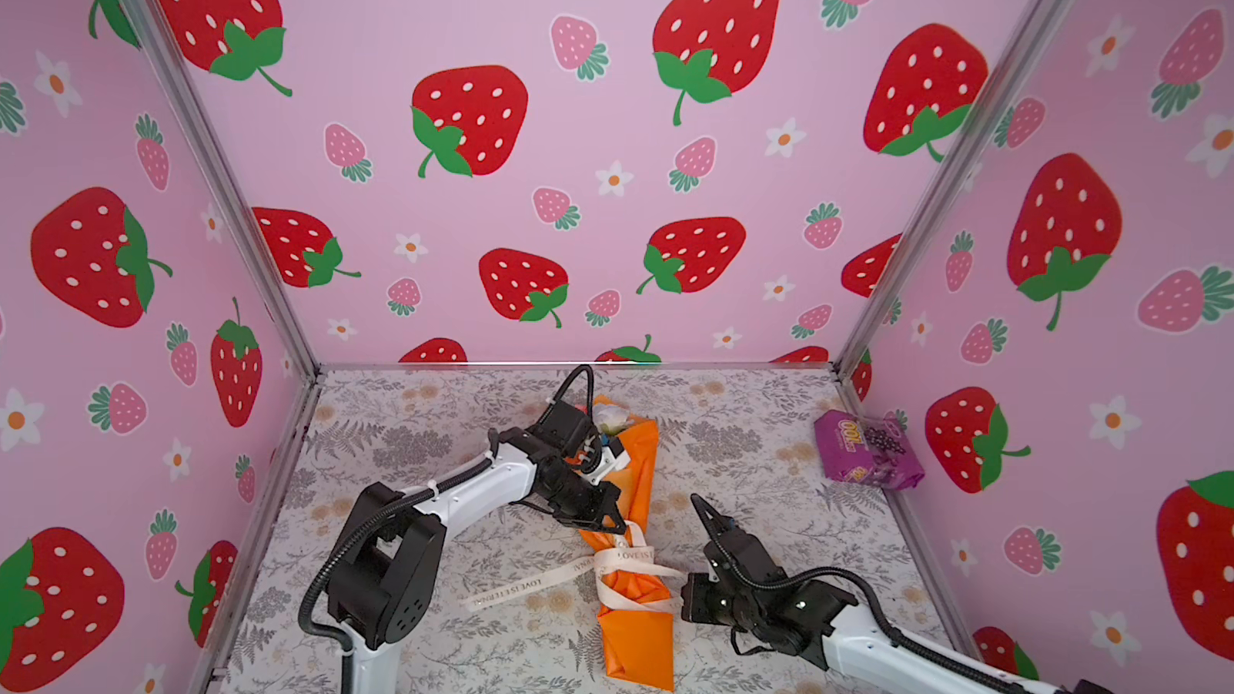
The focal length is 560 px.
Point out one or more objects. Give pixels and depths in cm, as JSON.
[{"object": "purple snack bag", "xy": [866, 450], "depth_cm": 102.1}]
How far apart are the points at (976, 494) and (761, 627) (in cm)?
52.2
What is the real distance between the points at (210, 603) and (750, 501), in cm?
94.2
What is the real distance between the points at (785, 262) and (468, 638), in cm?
90.1
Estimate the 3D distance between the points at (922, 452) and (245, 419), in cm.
123.6
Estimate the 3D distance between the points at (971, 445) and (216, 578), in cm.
125.0
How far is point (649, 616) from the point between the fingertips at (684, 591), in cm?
7.2
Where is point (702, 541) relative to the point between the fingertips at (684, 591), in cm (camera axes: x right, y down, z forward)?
5.8, -5.3, 11.2
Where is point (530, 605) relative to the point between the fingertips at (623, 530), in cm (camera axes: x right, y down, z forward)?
-14.6, 12.6, 3.1
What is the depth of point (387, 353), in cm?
124.8
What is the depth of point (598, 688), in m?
0.825
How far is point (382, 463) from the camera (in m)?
1.084
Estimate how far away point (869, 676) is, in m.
0.551
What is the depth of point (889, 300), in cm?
111.8
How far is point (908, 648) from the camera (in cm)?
52.3
